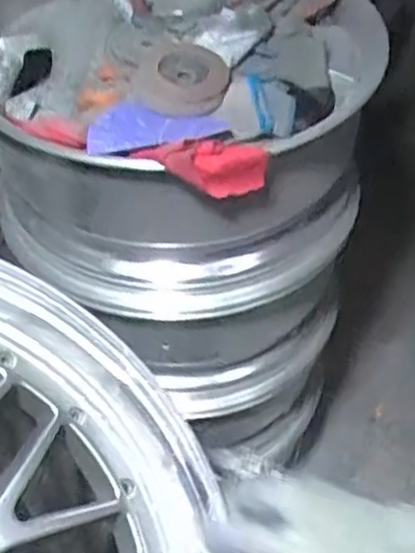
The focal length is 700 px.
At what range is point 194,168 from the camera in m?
0.674

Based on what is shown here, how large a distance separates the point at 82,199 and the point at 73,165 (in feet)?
0.159

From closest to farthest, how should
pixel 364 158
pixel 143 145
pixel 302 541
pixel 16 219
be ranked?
pixel 302 541 < pixel 143 145 < pixel 16 219 < pixel 364 158

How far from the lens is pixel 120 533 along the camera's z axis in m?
0.511

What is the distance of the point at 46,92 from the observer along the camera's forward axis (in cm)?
81.0

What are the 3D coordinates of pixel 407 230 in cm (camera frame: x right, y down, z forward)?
(42.3, -9.5, 148.9)

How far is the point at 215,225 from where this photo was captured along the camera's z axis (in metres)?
0.762

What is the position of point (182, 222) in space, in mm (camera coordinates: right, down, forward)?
(-26, -57, 763)

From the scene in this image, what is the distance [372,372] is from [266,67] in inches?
36.56

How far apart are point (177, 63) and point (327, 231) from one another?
0.267 meters

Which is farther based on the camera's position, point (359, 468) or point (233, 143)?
point (359, 468)

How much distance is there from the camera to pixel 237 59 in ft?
2.603

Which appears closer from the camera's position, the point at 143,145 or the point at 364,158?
the point at 143,145

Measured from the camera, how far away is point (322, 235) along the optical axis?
2.859 ft

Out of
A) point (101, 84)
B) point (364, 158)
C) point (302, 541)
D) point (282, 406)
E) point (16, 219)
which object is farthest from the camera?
point (364, 158)

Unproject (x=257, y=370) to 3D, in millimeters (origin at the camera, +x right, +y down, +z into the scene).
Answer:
(70, 133, 986)

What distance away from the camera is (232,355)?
0.958 metres

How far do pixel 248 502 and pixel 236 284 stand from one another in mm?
360

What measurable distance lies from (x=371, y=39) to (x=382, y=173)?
592 millimetres

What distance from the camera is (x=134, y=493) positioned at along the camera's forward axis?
521mm

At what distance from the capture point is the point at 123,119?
721mm

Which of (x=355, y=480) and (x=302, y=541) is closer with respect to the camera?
(x=302, y=541)

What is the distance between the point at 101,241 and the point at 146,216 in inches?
2.93
